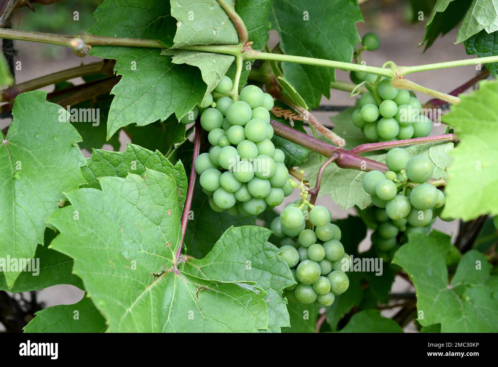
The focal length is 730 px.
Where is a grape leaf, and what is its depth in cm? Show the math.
Pixel: (145, 257)
Edges: (67, 197), (256, 330)
Apparent size = √((256 - 67)² + (330 - 197)²) = 231 px
Real size ≈ 12.2 cm
Distance from the camera = focal length × real size / apparent size = 730 × 12.2 / 231 = 38.6 cm
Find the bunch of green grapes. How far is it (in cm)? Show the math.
Pixel: (240, 153)
Edges: (227, 77), (251, 215)
Apparent size = √((251 - 227)² + (215 - 77)²) = 140 px
Real size ≈ 7.7 cm
Distance from the camera = focal length × real size / apparent size = 730 × 7.7 / 140 = 40.1 cm
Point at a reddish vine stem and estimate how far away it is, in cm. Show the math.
Pixel: (189, 189)
Edges: (174, 267), (199, 121)
Apparent size = √((199 - 174)² + (267 - 121)²) = 148 px
Real size ≈ 8.4 cm
Distance from the camera = focal length × real size / apparent size = 730 × 8.4 / 148 = 41.4 cm
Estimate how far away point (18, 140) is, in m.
0.399
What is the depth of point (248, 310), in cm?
39.2
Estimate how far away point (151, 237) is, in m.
0.391
